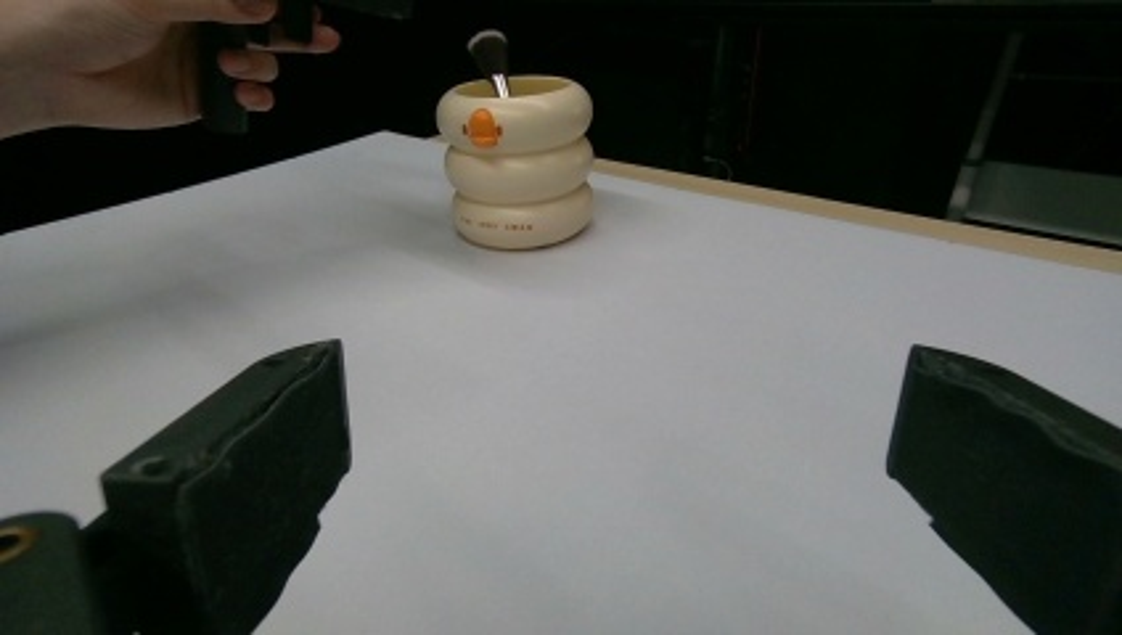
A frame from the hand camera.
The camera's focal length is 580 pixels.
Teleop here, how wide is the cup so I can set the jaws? 98 mm
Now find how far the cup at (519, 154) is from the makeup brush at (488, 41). 97 mm
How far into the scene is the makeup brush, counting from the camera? 392 mm
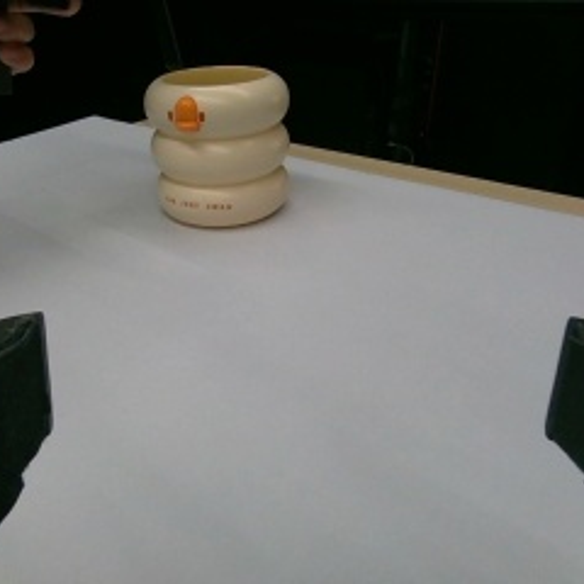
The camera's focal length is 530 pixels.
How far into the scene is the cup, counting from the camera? 338 mm
